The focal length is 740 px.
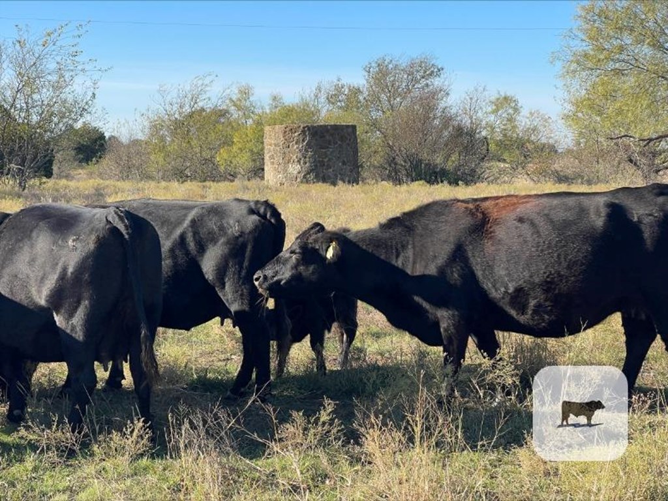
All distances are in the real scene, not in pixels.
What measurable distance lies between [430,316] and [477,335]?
0.51 meters

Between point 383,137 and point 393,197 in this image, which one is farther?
point 383,137

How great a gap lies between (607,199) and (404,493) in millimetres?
3175

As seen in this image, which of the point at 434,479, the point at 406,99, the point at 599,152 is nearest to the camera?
the point at 434,479

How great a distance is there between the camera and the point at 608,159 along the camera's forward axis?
31172mm

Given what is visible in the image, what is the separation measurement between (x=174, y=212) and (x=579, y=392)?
359 centimetres

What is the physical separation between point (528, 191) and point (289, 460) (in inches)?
725

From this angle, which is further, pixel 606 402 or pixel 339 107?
pixel 339 107

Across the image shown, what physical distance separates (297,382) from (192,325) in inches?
40.4

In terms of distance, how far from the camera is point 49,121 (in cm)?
2355

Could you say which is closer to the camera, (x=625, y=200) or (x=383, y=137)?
(x=625, y=200)

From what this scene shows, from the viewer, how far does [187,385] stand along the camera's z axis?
6191 millimetres

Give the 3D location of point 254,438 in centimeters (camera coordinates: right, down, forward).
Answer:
(-54, 126, 500)

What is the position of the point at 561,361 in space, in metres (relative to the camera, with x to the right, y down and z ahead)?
(1.91, 0.93, 6.20)

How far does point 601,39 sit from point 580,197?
59.0 ft

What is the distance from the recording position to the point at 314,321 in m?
6.89

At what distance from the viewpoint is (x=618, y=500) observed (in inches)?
142

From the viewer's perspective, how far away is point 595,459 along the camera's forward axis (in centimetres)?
430

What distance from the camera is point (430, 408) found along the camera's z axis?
4766 mm

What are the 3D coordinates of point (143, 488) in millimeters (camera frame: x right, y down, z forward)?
(-1060, 1324, 4117)

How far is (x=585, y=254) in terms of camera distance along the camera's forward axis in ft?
18.1

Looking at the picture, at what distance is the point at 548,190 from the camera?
22.2 m

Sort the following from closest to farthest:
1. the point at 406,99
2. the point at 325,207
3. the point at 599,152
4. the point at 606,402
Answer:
the point at 606,402 → the point at 325,207 → the point at 599,152 → the point at 406,99
